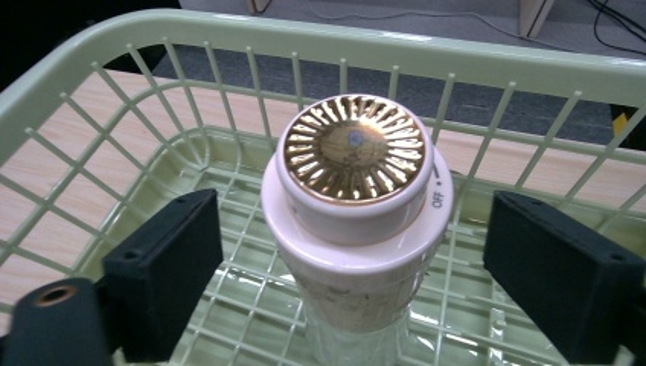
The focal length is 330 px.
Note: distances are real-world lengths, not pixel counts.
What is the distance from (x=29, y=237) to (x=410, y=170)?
0.387 metres

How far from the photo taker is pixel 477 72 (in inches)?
6.69

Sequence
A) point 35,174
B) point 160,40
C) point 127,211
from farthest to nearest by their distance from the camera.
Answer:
1. point 35,174
2. point 127,211
3. point 160,40

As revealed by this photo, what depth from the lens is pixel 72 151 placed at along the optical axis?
361mm

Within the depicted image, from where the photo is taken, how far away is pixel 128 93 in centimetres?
40.3

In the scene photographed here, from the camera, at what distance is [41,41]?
1.213 meters

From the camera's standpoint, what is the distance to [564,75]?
0.518 ft

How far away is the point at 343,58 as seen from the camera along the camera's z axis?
0.187 meters

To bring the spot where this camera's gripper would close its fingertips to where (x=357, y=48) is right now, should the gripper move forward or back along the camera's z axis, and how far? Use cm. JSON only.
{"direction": "forward", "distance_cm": 6.8}

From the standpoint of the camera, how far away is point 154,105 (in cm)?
38.7

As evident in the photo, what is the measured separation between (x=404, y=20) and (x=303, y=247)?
1.575 m

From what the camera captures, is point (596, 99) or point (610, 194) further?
point (610, 194)

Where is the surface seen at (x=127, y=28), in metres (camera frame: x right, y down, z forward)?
(-0.123, -0.099, 0.208)

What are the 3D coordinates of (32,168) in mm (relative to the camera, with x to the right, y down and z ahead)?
(-311, -17, 354)

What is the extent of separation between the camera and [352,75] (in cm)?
130.6

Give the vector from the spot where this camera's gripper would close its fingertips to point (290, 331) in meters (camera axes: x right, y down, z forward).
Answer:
(-0.030, 0.089, 0.106)

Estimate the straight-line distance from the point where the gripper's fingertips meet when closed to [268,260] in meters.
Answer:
0.153

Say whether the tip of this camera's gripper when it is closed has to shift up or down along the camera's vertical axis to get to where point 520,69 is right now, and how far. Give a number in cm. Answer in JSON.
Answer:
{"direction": "up", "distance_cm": 6.5}

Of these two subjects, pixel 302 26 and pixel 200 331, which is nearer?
pixel 302 26

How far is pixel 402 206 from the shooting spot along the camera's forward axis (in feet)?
0.199

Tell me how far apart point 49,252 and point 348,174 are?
35.2 cm

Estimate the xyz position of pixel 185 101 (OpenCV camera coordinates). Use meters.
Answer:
(-0.160, -0.097, 0.387)

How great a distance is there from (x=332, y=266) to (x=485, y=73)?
5.93 inches

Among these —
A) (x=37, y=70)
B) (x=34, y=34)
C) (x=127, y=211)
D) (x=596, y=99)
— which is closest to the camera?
(x=596, y=99)

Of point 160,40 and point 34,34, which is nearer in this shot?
point 160,40

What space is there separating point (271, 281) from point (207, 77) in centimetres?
130.6

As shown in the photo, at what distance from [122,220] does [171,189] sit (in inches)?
1.69
